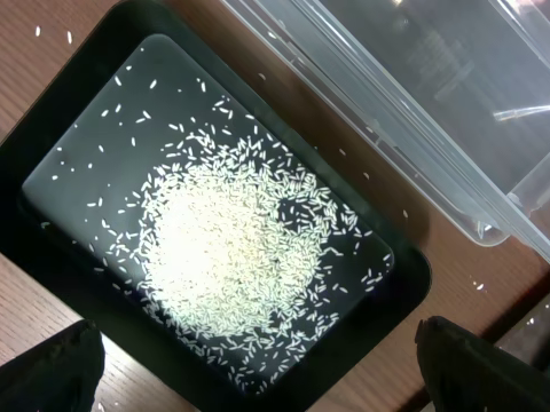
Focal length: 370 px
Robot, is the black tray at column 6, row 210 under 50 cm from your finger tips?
Yes.
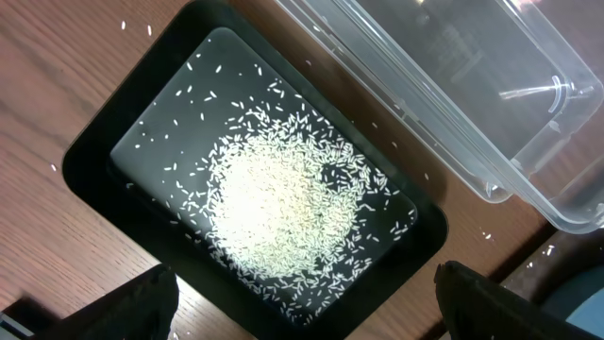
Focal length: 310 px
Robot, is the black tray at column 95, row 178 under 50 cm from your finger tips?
Yes.
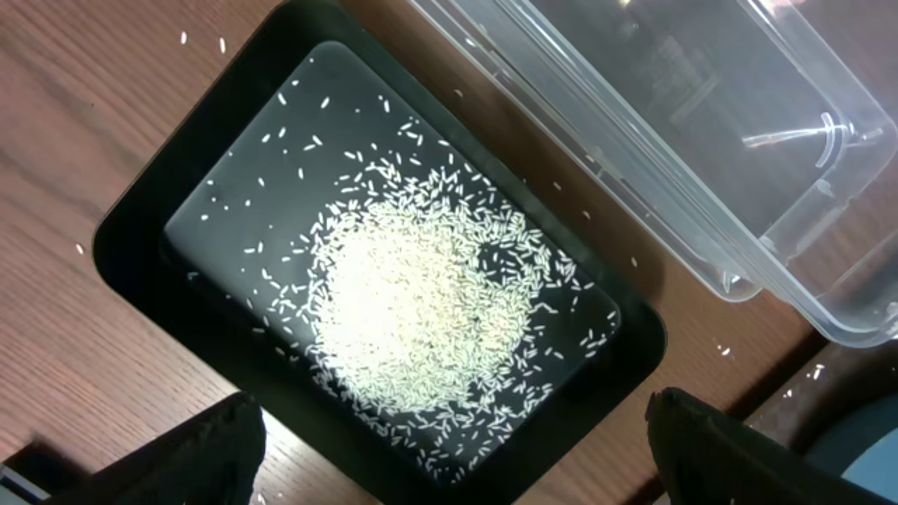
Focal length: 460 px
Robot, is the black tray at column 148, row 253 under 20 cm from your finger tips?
No.
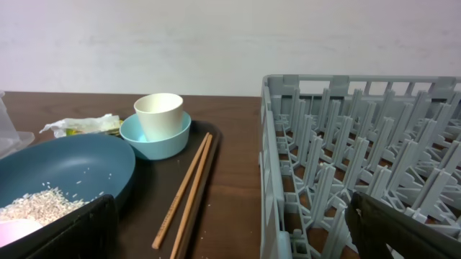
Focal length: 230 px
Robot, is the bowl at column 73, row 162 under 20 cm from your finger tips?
No.
